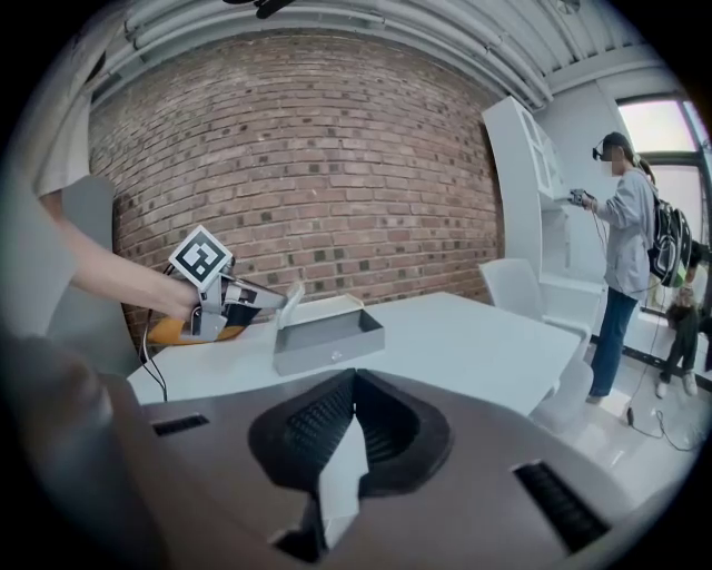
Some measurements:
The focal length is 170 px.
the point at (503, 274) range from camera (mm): 612
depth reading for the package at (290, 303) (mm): 288
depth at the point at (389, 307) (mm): 646
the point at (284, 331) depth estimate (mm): 389
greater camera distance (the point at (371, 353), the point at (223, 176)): point at (223, 176)
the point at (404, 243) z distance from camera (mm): 730
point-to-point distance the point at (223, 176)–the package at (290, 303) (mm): 635
